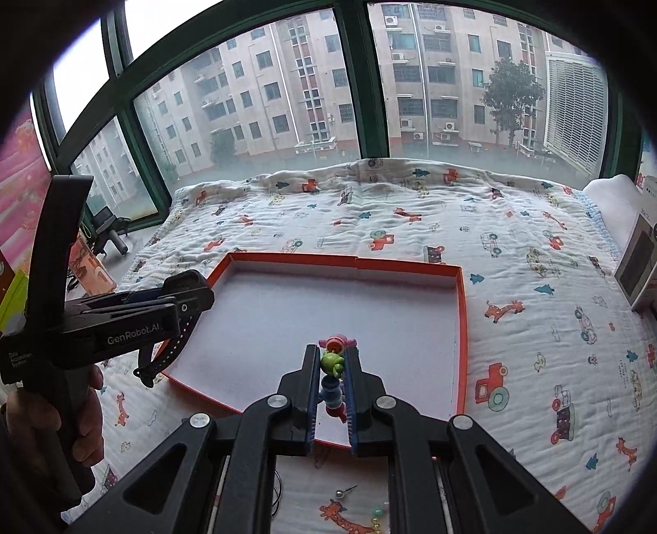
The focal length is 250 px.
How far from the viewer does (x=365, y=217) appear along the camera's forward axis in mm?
382

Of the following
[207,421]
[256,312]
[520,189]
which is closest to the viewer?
[207,421]

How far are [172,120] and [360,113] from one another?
0.470m

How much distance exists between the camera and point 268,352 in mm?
244

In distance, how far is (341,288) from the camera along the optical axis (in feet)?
0.951

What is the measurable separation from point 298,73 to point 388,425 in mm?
538

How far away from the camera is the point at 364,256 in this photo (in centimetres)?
32.2

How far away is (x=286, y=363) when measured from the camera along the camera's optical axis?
0.764 feet

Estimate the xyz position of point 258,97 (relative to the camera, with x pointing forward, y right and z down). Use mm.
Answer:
(403, -147, -386)

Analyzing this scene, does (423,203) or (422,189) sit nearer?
(423,203)

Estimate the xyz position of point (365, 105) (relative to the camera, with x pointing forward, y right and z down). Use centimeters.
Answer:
(35.9, 6.2, -31.4)

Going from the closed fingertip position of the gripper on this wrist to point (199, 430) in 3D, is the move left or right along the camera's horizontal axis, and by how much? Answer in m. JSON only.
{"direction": "left", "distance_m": 0.039}

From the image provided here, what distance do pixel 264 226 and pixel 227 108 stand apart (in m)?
0.310

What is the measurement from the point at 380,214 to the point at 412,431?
35.7cm

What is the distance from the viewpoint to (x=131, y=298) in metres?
0.170

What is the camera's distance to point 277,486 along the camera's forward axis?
150 millimetres

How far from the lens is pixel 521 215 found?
318mm

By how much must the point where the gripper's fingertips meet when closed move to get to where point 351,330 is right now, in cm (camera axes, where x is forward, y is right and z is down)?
(11.8, 2.0, 0.9)

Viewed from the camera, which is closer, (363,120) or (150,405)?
(150,405)

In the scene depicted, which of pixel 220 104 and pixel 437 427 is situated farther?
pixel 220 104

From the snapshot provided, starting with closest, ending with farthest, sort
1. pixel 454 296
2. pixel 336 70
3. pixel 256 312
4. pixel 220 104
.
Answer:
pixel 454 296 < pixel 256 312 < pixel 336 70 < pixel 220 104

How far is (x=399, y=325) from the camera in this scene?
0.788 ft

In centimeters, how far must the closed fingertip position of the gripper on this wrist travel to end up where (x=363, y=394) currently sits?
5.1

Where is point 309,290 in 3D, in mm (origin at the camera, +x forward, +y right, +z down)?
(297, -24, 7)

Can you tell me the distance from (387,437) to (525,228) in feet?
1.286

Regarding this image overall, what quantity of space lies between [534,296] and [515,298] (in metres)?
0.028

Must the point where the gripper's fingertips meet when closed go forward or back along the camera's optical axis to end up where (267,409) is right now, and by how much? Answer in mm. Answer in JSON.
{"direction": "back", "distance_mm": 59}
